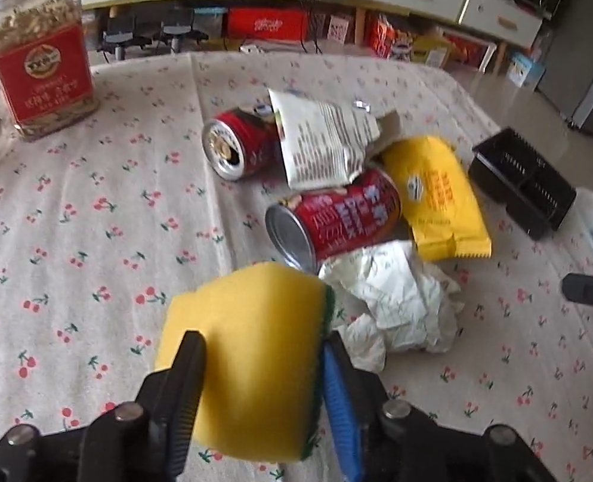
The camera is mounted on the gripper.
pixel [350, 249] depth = 8.9 inches
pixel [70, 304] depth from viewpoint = 7.7 inches
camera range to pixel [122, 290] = 8.2 inches
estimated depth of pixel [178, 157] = 11.1 inches
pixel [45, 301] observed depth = 7.6 inches
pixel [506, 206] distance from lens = 13.0 inches
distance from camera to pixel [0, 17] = 7.1 inches
